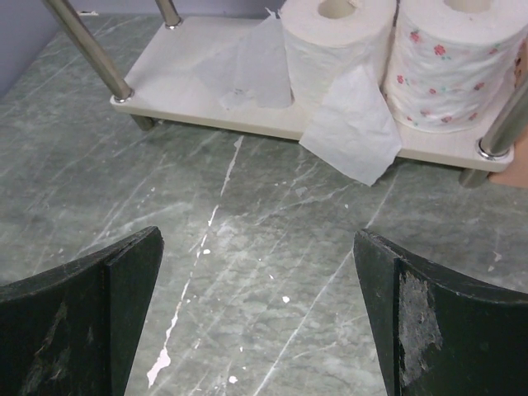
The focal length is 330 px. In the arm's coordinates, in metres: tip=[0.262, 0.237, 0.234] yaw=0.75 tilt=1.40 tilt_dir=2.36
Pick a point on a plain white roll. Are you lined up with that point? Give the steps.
Plain white roll: at (332, 36)
Spot straight below the gripper: (308, 314)
Error right in the image: about 0.049 m
Error up in the image: about 0.213 m
Image right, in the arm's axes = (cos(yaw), sin(yaw)) = (cos(0.75), sin(0.75)) = (0.732, 0.682)
Image up, in the arm's axes = (-sin(yaw), cos(yaw)) = (-0.682, 0.732)
Move = error right * image right + error up * image up = 0.049 * (0.732, 0.682) + 0.213 * (-0.682, 0.732) = (-0.109, 0.189) m
Goal = tip + move = (0.262, 0.237) + (-0.109, 0.189) = (0.153, 0.426) m
Length of the move = sqrt((-0.109)^2 + 0.189^2) = 0.218 m
Lined up (within 0.02 m)? 0.218 >= 0.02, so no
